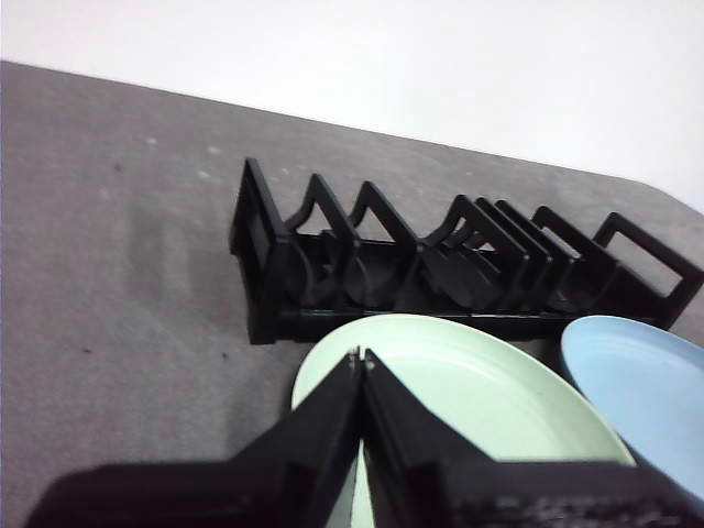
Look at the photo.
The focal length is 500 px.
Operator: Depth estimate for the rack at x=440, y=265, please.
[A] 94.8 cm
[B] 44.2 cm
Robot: [B] 44.2 cm
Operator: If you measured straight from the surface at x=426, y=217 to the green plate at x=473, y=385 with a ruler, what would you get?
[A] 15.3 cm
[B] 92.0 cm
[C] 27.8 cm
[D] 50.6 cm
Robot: [C] 27.8 cm
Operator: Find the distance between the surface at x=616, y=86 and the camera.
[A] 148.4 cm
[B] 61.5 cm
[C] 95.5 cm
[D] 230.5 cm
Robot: [C] 95.5 cm
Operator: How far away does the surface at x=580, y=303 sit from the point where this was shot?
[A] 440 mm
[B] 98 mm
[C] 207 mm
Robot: [A] 440 mm
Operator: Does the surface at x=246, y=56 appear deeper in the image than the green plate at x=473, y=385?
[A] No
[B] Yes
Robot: [B] Yes
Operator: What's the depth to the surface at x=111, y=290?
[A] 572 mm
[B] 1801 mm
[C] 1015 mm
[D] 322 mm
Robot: [D] 322 mm
